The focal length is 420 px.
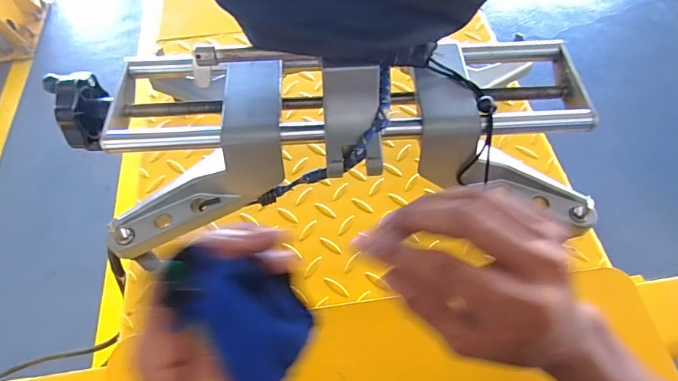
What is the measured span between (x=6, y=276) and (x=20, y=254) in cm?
11.6

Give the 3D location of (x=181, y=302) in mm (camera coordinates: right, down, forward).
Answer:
(-73, 52, 197)

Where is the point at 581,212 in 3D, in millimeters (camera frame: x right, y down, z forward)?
(216, 20, 376)

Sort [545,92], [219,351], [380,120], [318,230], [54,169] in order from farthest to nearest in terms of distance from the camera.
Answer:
[54,169], [545,92], [380,120], [318,230], [219,351]

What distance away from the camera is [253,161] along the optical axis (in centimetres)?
37.6

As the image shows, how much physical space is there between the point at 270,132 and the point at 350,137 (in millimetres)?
69

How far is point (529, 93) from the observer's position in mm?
406

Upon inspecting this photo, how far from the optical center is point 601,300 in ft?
1.422

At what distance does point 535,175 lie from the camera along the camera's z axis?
0.395 meters

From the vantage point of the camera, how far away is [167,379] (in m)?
0.213

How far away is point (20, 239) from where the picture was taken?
6.219 ft

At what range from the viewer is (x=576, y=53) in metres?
2.204

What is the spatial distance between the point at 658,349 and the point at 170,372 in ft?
1.388

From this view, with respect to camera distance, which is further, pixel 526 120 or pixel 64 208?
pixel 64 208

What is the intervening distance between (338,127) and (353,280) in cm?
14.9

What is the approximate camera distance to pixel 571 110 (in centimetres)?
38.6

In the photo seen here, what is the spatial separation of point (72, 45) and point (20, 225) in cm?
108.0

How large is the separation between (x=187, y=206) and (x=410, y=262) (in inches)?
10.02

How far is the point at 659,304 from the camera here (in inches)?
32.97

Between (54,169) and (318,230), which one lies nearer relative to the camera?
(318,230)

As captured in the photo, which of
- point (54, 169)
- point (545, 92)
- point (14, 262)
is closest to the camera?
point (545, 92)

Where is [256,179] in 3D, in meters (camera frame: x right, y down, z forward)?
(-0.076, -0.010, 0.391)

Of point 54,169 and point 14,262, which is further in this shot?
point 54,169
